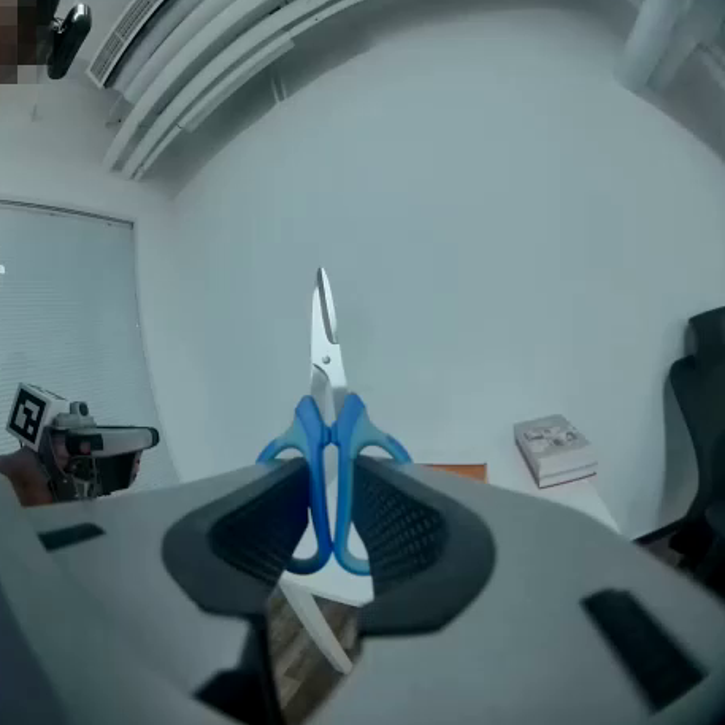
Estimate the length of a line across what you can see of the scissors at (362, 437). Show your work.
True size ~ 5.8 cm
Edge pixels: (293, 415), (405, 451)
Size in pixels = sqrt((405 - 293)**2 + (451 - 415)**2) = 118 px
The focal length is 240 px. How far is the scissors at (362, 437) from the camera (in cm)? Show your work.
Distance from the camera = focal length * true size / size in pixels = 240 * 5.8 / 118 = 11.8 cm
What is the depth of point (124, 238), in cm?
111.7
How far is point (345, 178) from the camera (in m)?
0.852
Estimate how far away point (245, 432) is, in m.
1.169
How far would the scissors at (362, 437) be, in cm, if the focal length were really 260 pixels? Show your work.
Distance from the camera = focal length * true size / size in pixels = 260 * 5.8 / 118 = 12.8 cm
